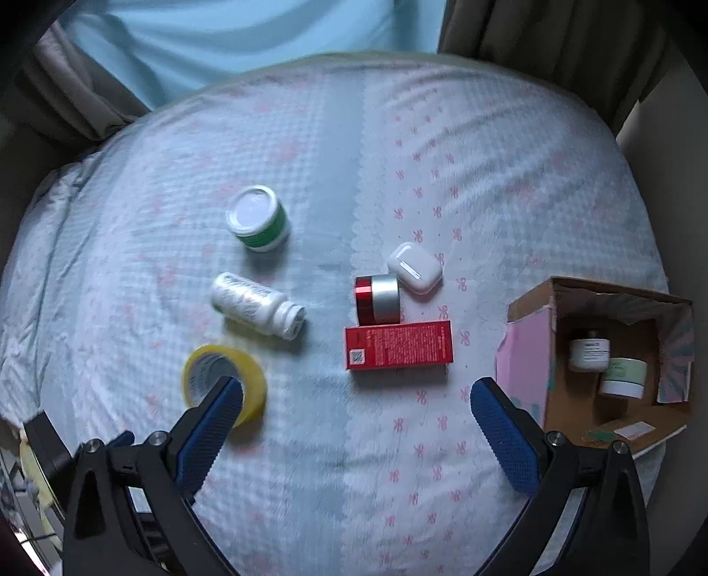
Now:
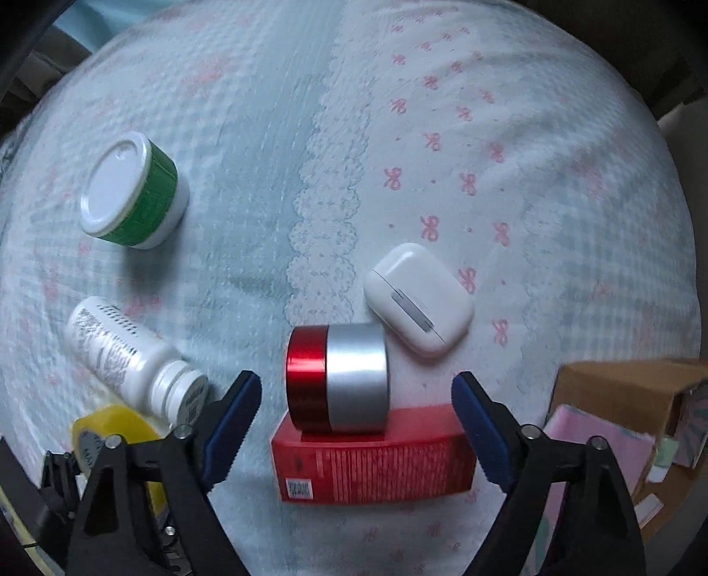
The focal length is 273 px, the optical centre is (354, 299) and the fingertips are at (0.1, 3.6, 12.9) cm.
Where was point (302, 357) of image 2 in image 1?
[361, 286]
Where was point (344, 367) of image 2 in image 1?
[380, 290]
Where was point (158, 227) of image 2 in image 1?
[276, 238]
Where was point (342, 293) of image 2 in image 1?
[377, 268]
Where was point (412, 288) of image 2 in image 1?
[410, 261]
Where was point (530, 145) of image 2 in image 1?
[476, 184]
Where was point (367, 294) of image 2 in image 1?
[388, 266]
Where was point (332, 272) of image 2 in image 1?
[372, 259]
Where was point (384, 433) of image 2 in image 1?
[400, 322]
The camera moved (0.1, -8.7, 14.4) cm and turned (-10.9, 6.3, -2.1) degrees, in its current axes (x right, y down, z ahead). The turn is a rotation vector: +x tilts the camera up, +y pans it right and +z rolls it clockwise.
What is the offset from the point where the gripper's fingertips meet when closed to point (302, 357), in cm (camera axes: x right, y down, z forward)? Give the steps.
Same point in image 1: (361, 286)
Lens distortion: small
Without the rotation = (361, 286) rotated by (10.9, -6.3, 2.1) degrees = (332, 232)
Parallax in y = 232 - 357 = -125 px
Pixels from centre = 232 - 299 = -67 px
Depth = (focal length × move down - pixels from centre × move ahead) / parallax = (273 × (-8.7) - (-67) × 14.4) / (-125) = (-2375.1 - (-964.8)) / (-125) = -1410.3 / (-125) = 11.3 cm
Right of the camera = (x - centre x) × depth / focal length = (302 - 354) × 11.3 / 273 = -2.2 cm
Down from the camera = (y - centre y) × depth / focal length = (357 - 299) × 11.3 / 273 = 2.4 cm
From the fingertips = (right, down, depth) - fingertips = (-2.2, 2.4, 11.3) - (0.1, 3.6, 12.9) = (-2.3, -1.2, -1.6) cm
Between the fingers? maybe
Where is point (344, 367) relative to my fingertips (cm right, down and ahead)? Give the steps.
Same point in image 1: (380, 290)
Lens distortion: small
Without the rotation = (380, 290) rotated by (10.9, -6.3, 2.1) degrees = (351, 238)
Parallax in y = 238 - 367 = -129 px
Pixels from centre = 238 - 299 = -61 px
Depth = (focal length × move down - pixels from centre × move ahead) / parallax = (273 × (-8.7) - (-61) × 14.4) / (-129) = (-2375.1 - (-878.4)) / (-129) = -1496.7 / (-129) = 11.6 cm
Right of the camera = (x - centre x) × depth / focal length = (344 - 354) × 11.6 / 273 = -0.4 cm
Down from the camera = (y - centre y) × depth / focal length = (367 - 299) × 11.6 / 273 = 2.9 cm
From the fingertips = (right, down, depth) - fingertips = (-0.4, 2.9, 11.6) - (0.1, 3.6, 12.9) = (-0.5, -0.7, -1.3) cm
Between the fingers? yes
